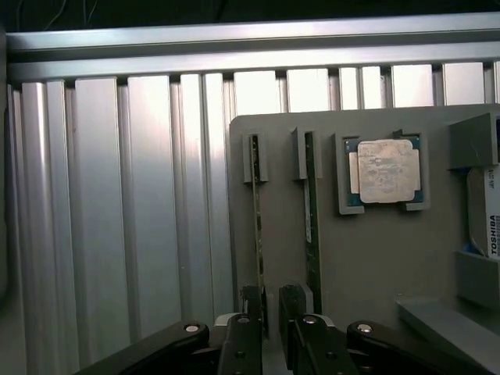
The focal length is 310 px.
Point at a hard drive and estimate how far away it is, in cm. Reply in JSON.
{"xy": [487, 223], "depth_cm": 20.0}
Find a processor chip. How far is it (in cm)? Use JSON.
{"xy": [384, 173], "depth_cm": 21.0}
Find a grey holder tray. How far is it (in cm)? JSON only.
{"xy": [282, 258], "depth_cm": 22.3}
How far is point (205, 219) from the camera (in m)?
0.23
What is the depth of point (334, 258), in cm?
22.4
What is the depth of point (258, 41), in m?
0.23
